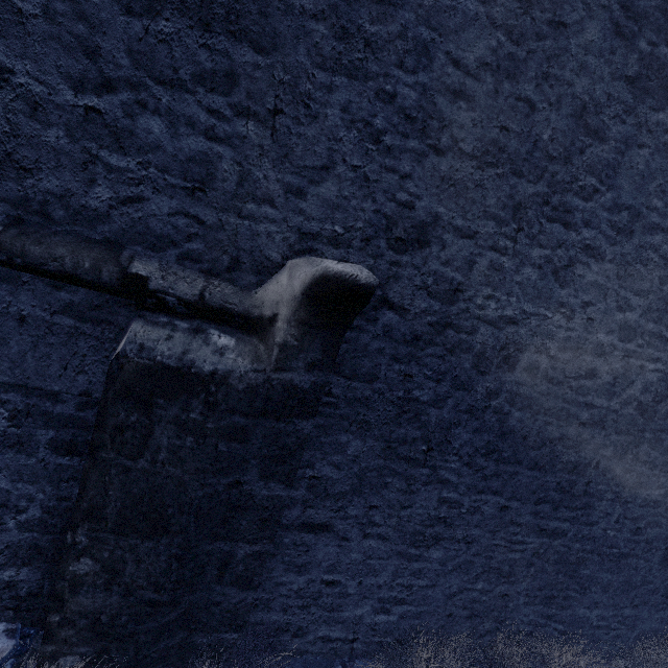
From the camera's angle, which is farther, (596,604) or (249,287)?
(596,604)

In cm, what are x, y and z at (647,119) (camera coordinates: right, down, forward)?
(244, -167, 260)

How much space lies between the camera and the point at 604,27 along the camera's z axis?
236cm

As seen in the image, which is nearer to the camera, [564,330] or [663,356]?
[564,330]

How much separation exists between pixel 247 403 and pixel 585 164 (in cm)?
303

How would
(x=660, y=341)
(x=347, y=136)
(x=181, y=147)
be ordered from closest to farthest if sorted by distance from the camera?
1. (x=181, y=147)
2. (x=347, y=136)
3. (x=660, y=341)

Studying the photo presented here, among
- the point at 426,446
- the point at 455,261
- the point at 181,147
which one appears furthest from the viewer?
the point at 426,446

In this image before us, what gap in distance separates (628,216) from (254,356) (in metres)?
3.19

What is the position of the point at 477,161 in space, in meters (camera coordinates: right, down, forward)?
(1.01, -1.21, 2.34)

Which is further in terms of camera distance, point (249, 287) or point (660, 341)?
point (660, 341)

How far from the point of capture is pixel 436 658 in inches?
119

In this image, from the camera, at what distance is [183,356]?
1.90 meters

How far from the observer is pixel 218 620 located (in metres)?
2.38

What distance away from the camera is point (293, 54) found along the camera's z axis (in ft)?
6.38

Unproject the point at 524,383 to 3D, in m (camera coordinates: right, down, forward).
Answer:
(1.64, 0.43, 2.87)

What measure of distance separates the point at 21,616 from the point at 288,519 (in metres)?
1.90

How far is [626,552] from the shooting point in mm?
3693

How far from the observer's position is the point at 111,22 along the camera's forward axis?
1700 mm

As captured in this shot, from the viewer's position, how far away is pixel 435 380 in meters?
2.66

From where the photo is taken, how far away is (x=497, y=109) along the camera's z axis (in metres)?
2.29

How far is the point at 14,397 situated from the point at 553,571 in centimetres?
492

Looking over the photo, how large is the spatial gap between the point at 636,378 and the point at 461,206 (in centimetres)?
249

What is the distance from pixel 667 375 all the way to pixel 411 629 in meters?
3.45
